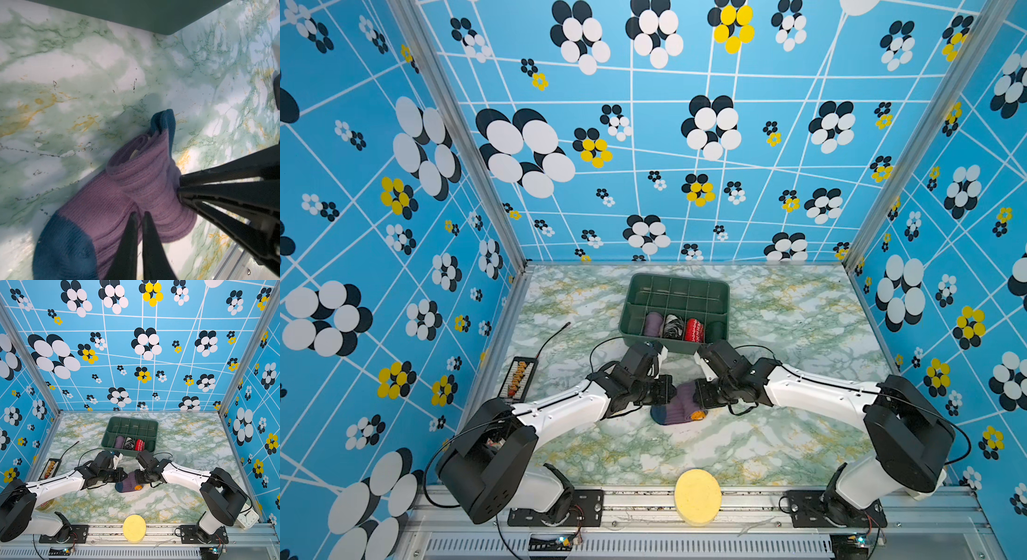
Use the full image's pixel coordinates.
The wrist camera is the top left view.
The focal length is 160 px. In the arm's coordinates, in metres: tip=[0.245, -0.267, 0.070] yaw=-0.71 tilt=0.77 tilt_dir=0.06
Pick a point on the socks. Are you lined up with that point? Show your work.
Socks: at (136, 189)
Where the gripper would land, going straight down: (106, 196)
Offset right in the image ≈ 0.013 m
Offset up in the image ≈ 0.009 m
Image right, in the arm's axes = (cos(yaw), sin(yaw)) = (cos(-0.71), sin(-0.71)) = (0.758, -0.652)
Image up, in the arm's axes = (-sin(yaw), cos(yaw)) = (0.652, 0.758)
Move = offset right × image right + offset up × image up = 0.013 × (0.758, -0.652) + 0.009 × (0.652, 0.758) = (0.016, -0.002) m
New position = tip + move = (0.245, -0.267) + (0.016, -0.002) = (0.261, -0.269) m
Length of the move = √(0.016² + (-0.002)²) = 0.016 m
Lined up (within 0.02 m)? 0.016 < 0.02, so yes
